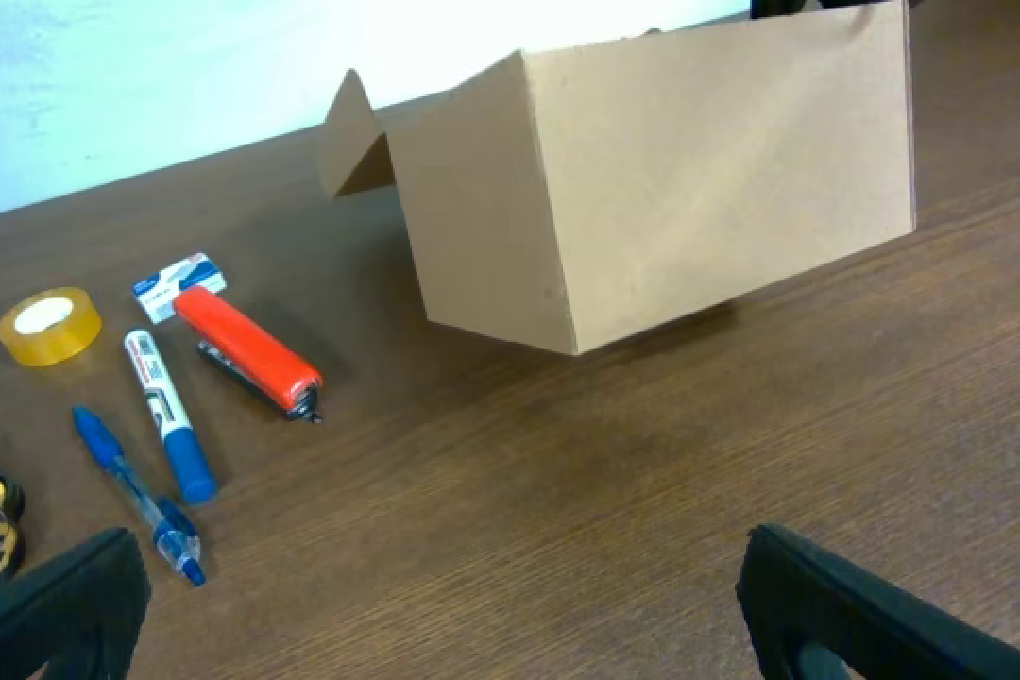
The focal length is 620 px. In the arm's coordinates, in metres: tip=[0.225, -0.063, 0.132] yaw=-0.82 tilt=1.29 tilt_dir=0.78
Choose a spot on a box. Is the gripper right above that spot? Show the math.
Box: pixel (641, 172)
Where the gripper would land: below the picture
Offset right in the picture ≈ 0.065 m
Offset up in the picture ≈ 0.152 m
Picture right, in the arm's axes = (cos(yaw), sin(yaw)) = (cos(-0.82), sin(-0.82)) = (0.682, -0.731)
Picture up, in the arm's axes = (-sin(yaw), cos(yaw)) = (0.731, 0.682)
Move = offset right * picture right + offset up * picture up = 0.065 * (0.682, -0.731) + 0.152 * (0.731, 0.682) = (0.155, 0.056) m
Target = tip + move = (0.225, -0.063) + (0.155, 0.056) = (0.380, -0.007) m
Length of the move = sqrt(0.155^2 + 0.056^2) = 0.165 m
Lined up (within 0.02 m)? 0.165 >= 0.02, so no
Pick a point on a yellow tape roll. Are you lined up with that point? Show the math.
Yellow tape roll: pixel (48, 327)
Where the gripper would land: below the picture
Offset right in the picture ≈ -0.258 m
Offset up in the picture ≈ 0.228 m
Picture right, in the arm's axes = (cos(yaw), sin(yaw)) = (cos(-0.82), sin(-0.82)) = (0.682, -0.731)
Picture up, in the arm's axes = (-sin(yaw), cos(yaw)) = (0.731, 0.682)
Move = offset right * picture right + offset up * picture up = -0.258 * (0.682, -0.731) + 0.228 * (0.731, 0.682) = (-0.009, 0.344) m
Target = tip + move = (0.225, -0.063) + (-0.009, 0.344) = (0.216, 0.281) m
Length of the move = sqrt((-0.009)^2 + 0.344^2) = 0.344 m
Lined up (within 0.02 m)? 0.344 >= 0.02, so no
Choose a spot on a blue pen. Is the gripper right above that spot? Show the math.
Blue pen: pixel (174, 537)
Where the gripper would land: below the picture
Offset right in the picture ≈ -0.133 m
Offset up in the picture ≈ 0.089 m
Picture right, in the arm's axes = (cos(yaw), sin(yaw)) = (cos(-0.82), sin(-0.82)) = (0.682, -0.731)
Picture up, in the arm's axes = (-sin(yaw), cos(yaw)) = (0.731, 0.682)
Move = offset right * picture right + offset up * picture up = -0.133 * (0.682, -0.731) + 0.089 * (0.731, 0.682) = (-0.026, 0.158) m
Target = tip + move = (0.225, -0.063) + (-0.026, 0.158) = (0.199, 0.095) m
Length of the move = sqrt((-0.026)^2 + 0.158^2) = 0.160 m
Lined up (within 0.02 m)? 0.160 >= 0.02, so no
